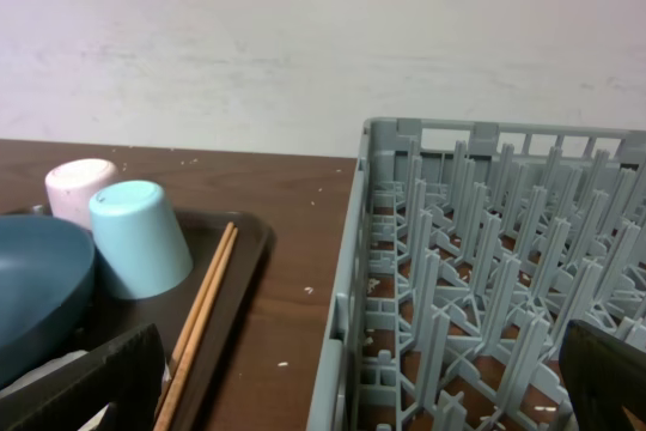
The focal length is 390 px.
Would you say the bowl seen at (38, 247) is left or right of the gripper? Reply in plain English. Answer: With respect to the fingers, the bowl seen at (38, 247) is located on the left.
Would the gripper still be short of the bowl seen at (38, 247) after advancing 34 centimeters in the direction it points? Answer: no
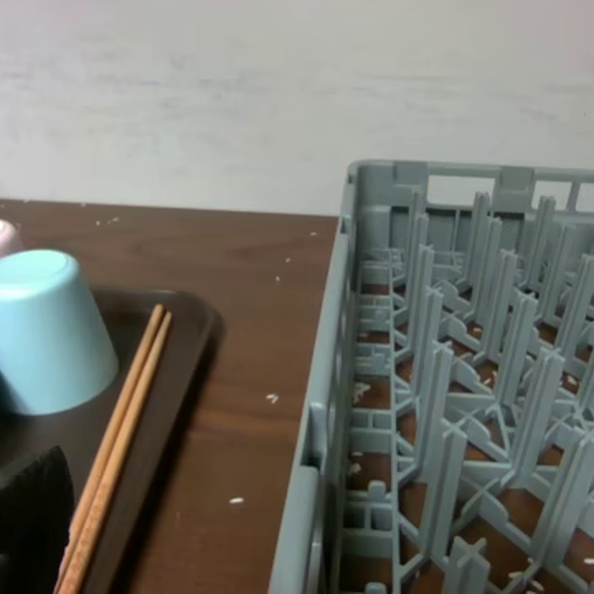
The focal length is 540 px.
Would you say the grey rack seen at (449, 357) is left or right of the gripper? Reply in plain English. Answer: With respect to the fingers, the grey rack is located on the right.
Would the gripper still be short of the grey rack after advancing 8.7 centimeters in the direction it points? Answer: yes
